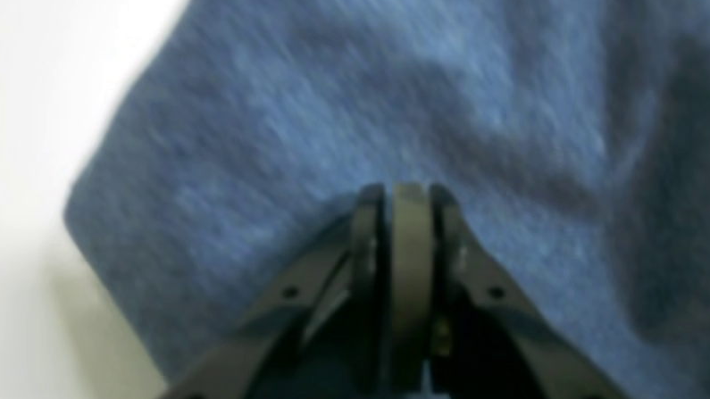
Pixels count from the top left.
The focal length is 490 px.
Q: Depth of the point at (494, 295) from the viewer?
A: 8.3 cm, roughly.
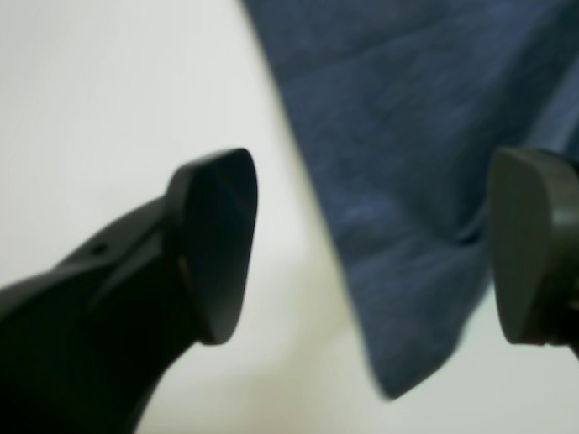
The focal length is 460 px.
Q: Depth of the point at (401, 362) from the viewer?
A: 18.4 cm, roughly.
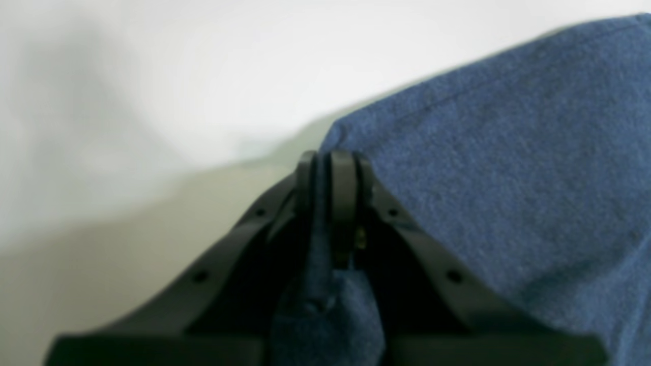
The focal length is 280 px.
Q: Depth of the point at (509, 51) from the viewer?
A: 14.6 cm, roughly.
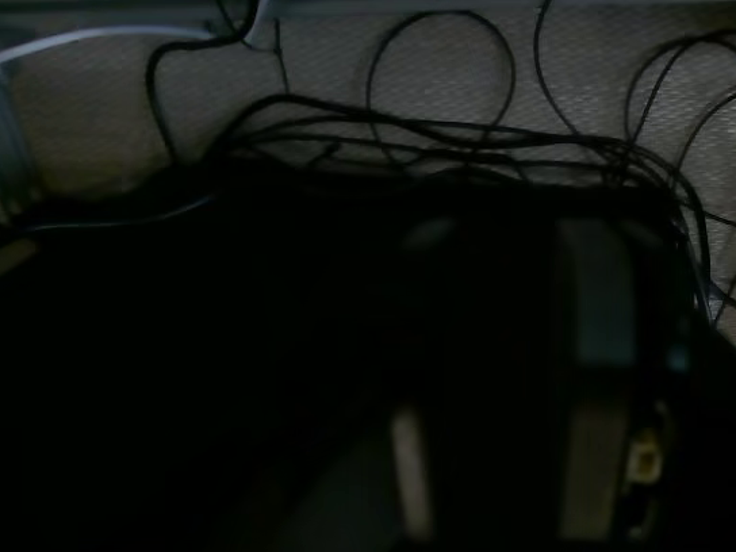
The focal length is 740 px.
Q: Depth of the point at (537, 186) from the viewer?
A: 64.7 cm, roughly.
